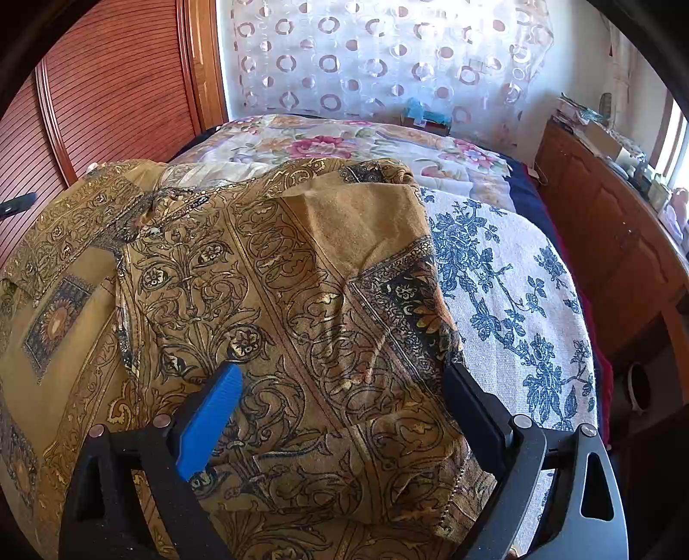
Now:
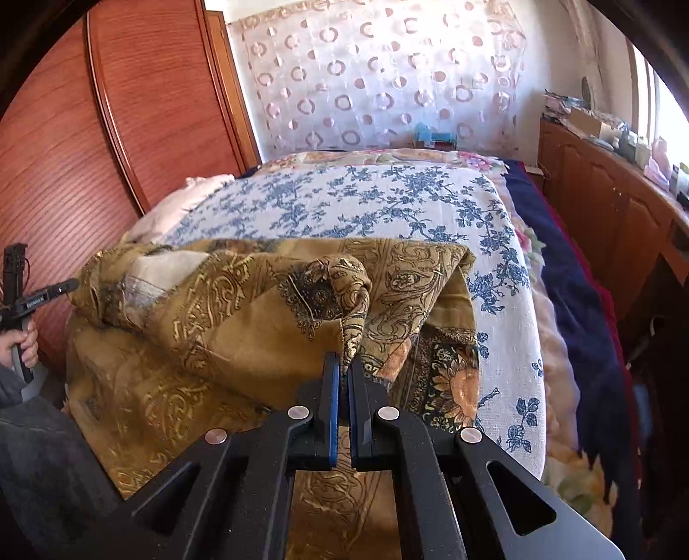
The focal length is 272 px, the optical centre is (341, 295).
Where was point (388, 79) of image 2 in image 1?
[386, 45]
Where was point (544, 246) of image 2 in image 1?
hidden
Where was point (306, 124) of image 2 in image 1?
[283, 82]
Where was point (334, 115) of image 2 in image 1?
[316, 75]
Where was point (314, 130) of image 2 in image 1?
[291, 90]
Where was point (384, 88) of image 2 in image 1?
[379, 54]
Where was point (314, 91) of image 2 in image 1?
[298, 47]
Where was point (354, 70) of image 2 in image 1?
[348, 30]
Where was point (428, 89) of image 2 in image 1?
[430, 64]
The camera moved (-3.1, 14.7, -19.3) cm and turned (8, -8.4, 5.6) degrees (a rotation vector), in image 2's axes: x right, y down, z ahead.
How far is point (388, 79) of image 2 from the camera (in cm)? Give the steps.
Same point in image 1: (386, 45)
Lens distortion: too large to triangulate
Depth ≈ 147.6 cm
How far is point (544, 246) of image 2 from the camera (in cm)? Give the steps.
Same point in image 1: hidden, so can't triangulate
Depth ≈ 59.2 cm
